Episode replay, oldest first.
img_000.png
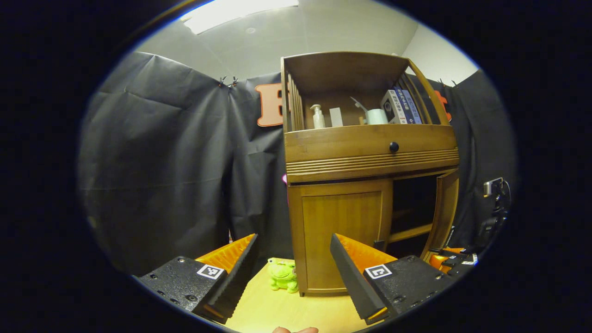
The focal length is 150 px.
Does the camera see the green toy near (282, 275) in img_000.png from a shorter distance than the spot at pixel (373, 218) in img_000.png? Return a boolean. false
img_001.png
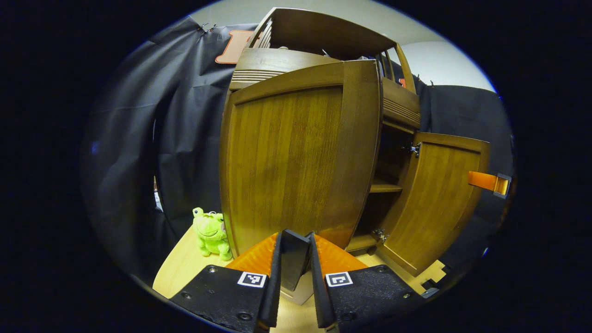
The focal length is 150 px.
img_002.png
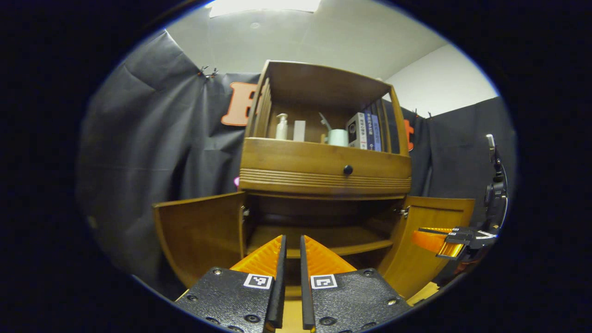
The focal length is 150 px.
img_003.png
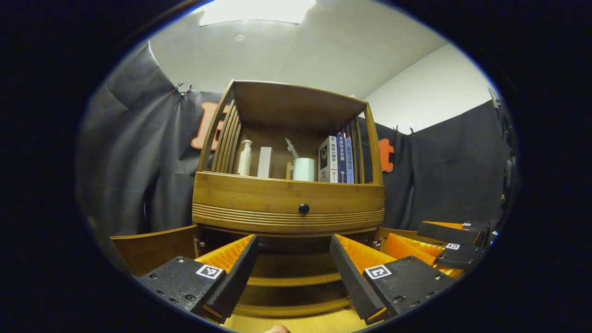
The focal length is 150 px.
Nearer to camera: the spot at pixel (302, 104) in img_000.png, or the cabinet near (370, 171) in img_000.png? It's the cabinet near (370, 171) in img_000.png.
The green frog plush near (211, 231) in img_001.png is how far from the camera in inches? Close to 15.3 inches.
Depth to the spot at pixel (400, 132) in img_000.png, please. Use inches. The depth is 12.1 inches.
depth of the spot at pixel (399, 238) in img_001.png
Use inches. I'd estimate 14.2 inches.
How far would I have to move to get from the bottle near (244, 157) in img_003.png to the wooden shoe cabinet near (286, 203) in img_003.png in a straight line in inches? Somewhere around 13.7 inches.
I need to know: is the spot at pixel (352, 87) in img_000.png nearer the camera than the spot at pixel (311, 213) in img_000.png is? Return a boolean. false
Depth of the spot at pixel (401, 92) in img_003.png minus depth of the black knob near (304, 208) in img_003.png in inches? It's 37.7 inches farther away.
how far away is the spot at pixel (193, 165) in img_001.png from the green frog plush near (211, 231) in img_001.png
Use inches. Somewhere around 15.1 inches.
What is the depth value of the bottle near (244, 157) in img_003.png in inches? It's roughly 23.0 inches from the lens.
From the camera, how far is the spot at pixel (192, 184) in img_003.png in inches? Estimated at 24.6 inches.
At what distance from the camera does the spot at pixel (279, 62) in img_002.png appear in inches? It's roughly 18.6 inches from the lens.
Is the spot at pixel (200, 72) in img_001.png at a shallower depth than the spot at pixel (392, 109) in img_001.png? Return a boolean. false
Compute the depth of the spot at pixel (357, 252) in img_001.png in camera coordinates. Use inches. Roughly 19.8 inches from the viewpoint.
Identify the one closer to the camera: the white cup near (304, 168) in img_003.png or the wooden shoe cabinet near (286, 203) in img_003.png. Pretty sure it's the wooden shoe cabinet.
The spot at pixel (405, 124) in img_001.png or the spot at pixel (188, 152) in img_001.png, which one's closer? The spot at pixel (405, 124) in img_001.png is the nearer one.
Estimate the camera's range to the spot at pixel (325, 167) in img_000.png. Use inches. Estimated at 13.7 inches.
